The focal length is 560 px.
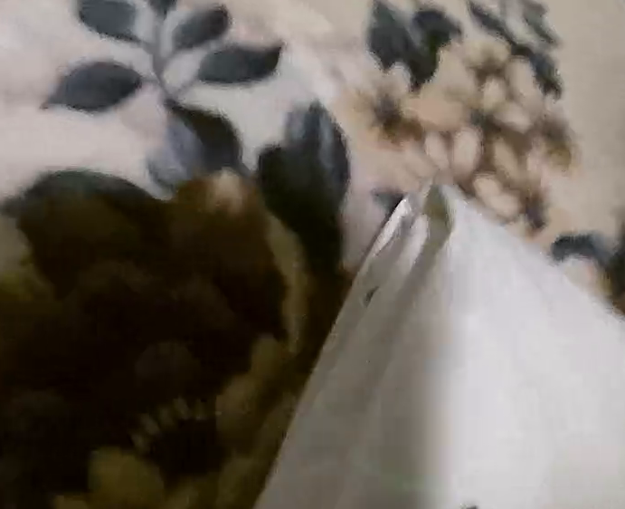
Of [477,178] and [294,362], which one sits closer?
[294,362]

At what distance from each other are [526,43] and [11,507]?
26.6cm

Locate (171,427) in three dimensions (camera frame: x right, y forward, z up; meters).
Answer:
(-0.035, 0.128, -0.041)

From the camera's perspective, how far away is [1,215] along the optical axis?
125mm

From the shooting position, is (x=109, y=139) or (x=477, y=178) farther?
(x=477, y=178)

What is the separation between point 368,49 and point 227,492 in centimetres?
15.3

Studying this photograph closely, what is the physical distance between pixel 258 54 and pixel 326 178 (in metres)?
0.047

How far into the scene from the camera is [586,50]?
26.1 centimetres

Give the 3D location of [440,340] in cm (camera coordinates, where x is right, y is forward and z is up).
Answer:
(3.0, 12.9, -2.0)

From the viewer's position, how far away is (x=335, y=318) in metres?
0.153

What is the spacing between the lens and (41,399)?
117 mm

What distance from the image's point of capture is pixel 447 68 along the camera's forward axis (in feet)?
0.672

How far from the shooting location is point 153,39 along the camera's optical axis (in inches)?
6.19

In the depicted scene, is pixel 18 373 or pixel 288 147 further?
pixel 288 147

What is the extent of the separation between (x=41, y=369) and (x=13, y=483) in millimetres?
28

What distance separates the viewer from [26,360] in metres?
0.118

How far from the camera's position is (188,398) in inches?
5.18

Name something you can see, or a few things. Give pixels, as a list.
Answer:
- small white garment [472, 417]
